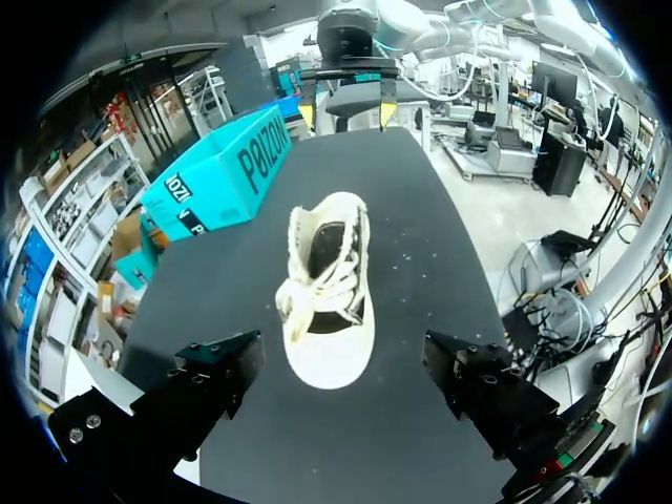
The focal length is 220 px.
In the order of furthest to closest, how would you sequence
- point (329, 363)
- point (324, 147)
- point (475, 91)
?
point (475, 91) → point (324, 147) → point (329, 363)

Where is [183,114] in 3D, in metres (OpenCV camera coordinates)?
(-2.822, -2.542, 2.539)

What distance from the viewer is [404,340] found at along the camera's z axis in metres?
0.22

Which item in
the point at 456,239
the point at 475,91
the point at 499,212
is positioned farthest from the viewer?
the point at 475,91

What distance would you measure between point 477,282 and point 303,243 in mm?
220

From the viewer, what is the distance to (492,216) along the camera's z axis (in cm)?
123.9

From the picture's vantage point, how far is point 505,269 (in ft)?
2.94

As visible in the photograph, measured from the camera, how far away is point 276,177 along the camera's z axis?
1.722ft

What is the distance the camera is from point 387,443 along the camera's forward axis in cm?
15.7

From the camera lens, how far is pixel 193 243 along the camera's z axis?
43.2 centimetres

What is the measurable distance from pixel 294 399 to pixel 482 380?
210mm

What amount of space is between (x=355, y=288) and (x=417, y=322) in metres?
0.09

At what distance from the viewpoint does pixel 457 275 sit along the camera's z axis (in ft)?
0.85

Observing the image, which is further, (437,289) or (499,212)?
(499,212)

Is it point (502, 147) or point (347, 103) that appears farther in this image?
point (502, 147)

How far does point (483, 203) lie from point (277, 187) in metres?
1.46

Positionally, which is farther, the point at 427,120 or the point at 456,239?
the point at 427,120

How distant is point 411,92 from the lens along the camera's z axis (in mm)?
1097

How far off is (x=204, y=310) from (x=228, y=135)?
2.073ft

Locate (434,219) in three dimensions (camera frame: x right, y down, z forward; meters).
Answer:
(0.146, -0.061, 0.329)

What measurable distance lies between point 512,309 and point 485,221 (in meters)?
0.69

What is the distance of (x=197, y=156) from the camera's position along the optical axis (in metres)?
0.55

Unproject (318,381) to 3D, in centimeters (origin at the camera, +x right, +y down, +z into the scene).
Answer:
(-2.2, 11.4, 18.3)
